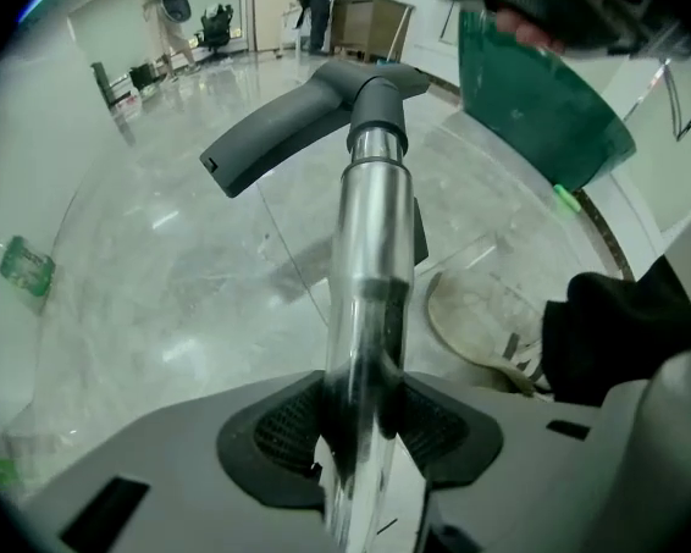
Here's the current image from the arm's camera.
From where this photo was taken, how far away is the wand at (372,242)? Answer: The camera depth at the wand at (372,242) is 0.08 m.
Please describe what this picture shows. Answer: A wide-angle view shows a shiny metal tube with a dark grey curved fitting at its top, held between black gripper pads above a glossy pale floor, with a dark green object at the upper right and people in the background.
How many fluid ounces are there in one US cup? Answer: There are 8 US fluid ounces in one US cup.
